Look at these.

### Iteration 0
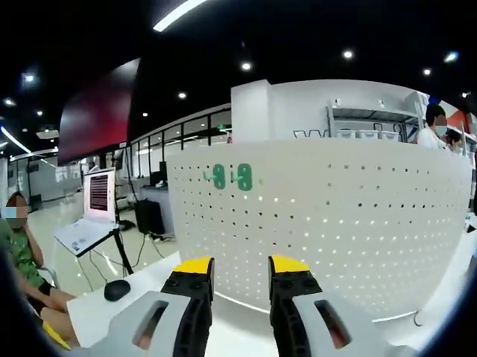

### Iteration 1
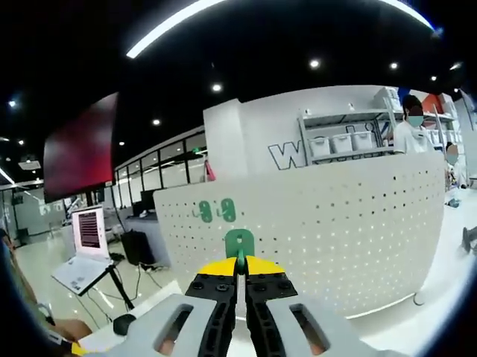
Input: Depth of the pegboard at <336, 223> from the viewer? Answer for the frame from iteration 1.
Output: about 219 mm
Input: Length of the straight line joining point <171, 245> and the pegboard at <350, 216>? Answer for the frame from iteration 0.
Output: about 2287 mm

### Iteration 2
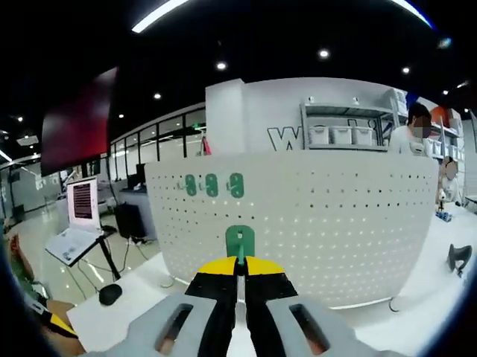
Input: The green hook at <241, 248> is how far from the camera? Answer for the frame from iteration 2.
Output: about 119 mm
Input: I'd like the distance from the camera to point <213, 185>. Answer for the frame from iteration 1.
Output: about 292 mm
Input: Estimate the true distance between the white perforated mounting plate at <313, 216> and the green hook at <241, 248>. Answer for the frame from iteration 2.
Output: about 171 mm
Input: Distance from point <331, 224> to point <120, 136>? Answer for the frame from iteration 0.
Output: about 590 mm
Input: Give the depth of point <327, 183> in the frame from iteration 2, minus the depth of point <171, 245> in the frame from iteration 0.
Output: -1750 mm
